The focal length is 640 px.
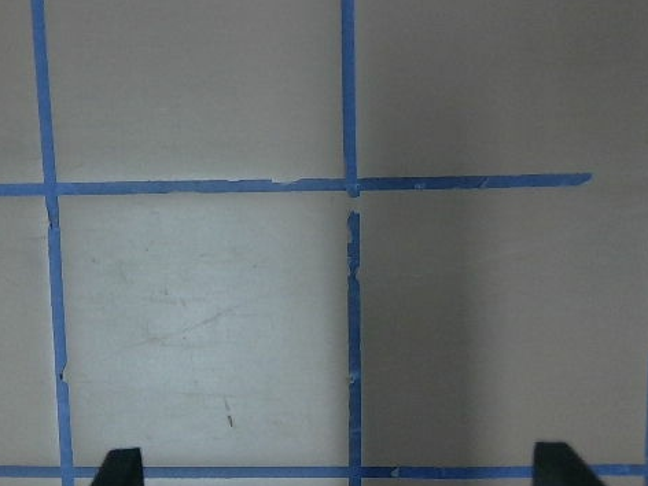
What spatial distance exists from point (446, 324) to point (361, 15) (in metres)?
0.252

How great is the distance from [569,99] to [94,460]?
482 millimetres

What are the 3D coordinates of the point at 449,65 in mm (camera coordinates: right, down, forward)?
(96, -137, 494)

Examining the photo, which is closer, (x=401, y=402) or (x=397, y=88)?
(x=397, y=88)

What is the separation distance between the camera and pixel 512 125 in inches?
19.73

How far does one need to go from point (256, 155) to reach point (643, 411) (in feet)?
1.229

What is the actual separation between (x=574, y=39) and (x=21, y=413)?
0.535 meters

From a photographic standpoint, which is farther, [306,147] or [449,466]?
[449,466]

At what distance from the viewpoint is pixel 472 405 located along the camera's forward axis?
530 mm

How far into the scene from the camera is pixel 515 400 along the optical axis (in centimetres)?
53.1

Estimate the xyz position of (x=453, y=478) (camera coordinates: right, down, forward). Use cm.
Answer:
(10.7, 19.5, 53.8)

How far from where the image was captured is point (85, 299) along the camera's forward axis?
509mm

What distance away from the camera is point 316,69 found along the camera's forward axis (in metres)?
0.491

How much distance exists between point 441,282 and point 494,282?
0.042 metres

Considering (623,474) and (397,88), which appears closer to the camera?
(397,88)

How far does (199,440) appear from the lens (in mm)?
528

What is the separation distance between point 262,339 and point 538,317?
22.2 centimetres

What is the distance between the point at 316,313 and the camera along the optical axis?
516 mm

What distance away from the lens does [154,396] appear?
52.2cm

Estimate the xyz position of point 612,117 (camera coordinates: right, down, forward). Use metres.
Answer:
(0.222, -0.097, 0.503)

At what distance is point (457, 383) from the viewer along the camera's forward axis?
52.7 centimetres
